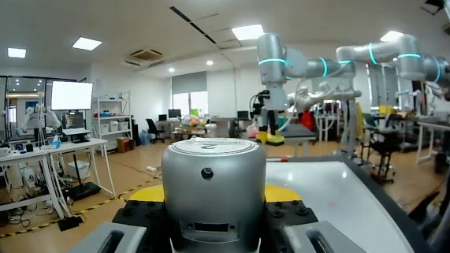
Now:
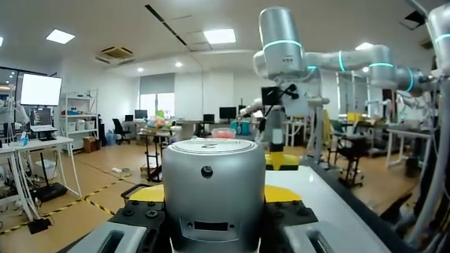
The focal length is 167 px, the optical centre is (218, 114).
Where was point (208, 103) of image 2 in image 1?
[241, 100]
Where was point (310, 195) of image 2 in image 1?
[343, 192]
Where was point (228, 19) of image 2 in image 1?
[254, 15]
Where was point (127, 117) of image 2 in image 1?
[160, 116]
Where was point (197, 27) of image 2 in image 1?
[224, 24]
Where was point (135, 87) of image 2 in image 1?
[167, 87]
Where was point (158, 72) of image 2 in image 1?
[189, 71]
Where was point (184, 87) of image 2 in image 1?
[217, 85]
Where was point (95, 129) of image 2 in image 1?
[129, 130]
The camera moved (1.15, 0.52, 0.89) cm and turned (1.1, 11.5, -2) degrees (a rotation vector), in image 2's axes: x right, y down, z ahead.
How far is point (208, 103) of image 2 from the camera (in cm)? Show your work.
In image 1: (241, 100)
Lens distortion: small
Corrected for the turn = (241, 100) rotated by (-1.1, -11.5, 2) degrees = (208, 104)
Disparity in y = 104 - 103 = 1 px, too small to triangulate
Depth ~ 504.2 cm
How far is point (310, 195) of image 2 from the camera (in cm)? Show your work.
In image 1: (343, 192)
Lens distortion: too large to triangulate
Depth ~ 42.8 cm
